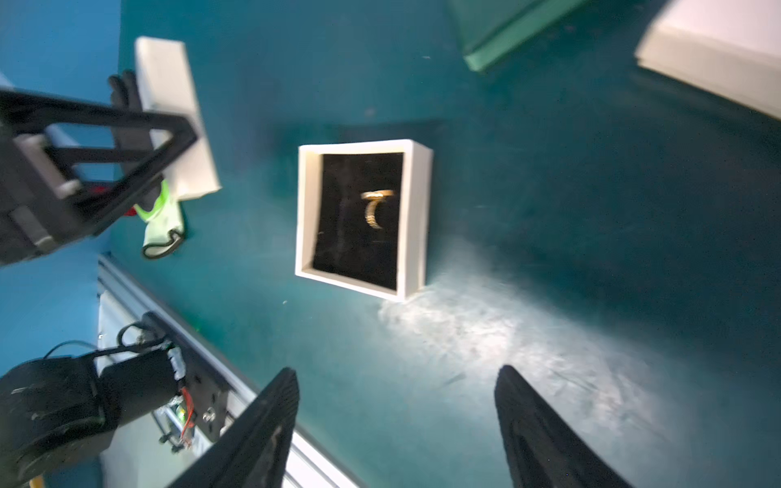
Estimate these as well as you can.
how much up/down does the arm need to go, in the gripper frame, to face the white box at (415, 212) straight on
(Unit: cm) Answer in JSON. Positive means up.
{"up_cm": 2.7}
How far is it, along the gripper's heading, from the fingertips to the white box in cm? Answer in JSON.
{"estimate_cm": 8.8}
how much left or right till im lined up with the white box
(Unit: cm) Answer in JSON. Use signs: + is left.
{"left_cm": -1.5}
